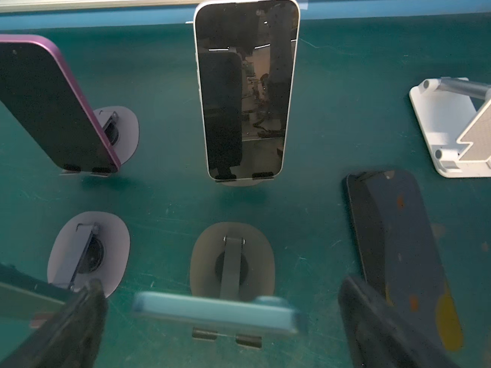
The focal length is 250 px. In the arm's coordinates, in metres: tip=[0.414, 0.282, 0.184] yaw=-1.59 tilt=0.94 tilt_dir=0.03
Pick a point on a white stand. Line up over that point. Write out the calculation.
White stand: at (466, 134)
Where the gripper would land: (215, 291)
Gap right in the picture ≈ 0.232 m
Gap up in the picture ≈ 0.118 m
Picture right, in the arm's axes = (cos(yaw), sin(yaw)) = (cos(-1.59), sin(-1.59)) = (-0.019, -1.000)
Picture up, in the arm's axes = (-sin(yaw), cos(yaw)) = (1.000, -0.019)
Move = gap right × picture right + gap up × picture up = 0.232 × (-0.019, -1.000) + 0.118 × (1.000, -0.019) = (0.114, -0.234) m
Target = tip + move = (0.414, 0.282) + (0.114, -0.234) = (0.528, 0.048) m
Distance to move = √(0.114² + (-0.234)²) = 0.260 m
Lined up before the move (within 0.02 m)? 0.260 ≥ 0.02, so no
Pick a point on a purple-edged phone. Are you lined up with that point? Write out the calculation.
Purple-edged phone: at (18, 64)
Where the gripper would land: (215, 291)
Gap right in the picture ≈ -0.140 m
Gap up in the picture ≈ 0.133 m
Picture right, in the arm's axes = (cos(yaw), sin(yaw)) = (cos(-1.59), sin(-1.59)) = (-0.019, -1.000)
Picture up, in the arm's axes = (-sin(yaw), cos(yaw)) = (1.000, -0.019)
Move = gap right × picture right + gap up × picture up = -0.140 × (-0.019, -1.000) + 0.133 × (1.000, -0.019) = (0.136, 0.137) m
Target = tip + move = (0.414, 0.282) + (0.136, 0.137) = (0.550, 0.419) m
Distance to move = √(0.136² + 0.137²) = 0.193 m
Lined up (within 0.02 m)? 0.193 ≥ 0.02, so no
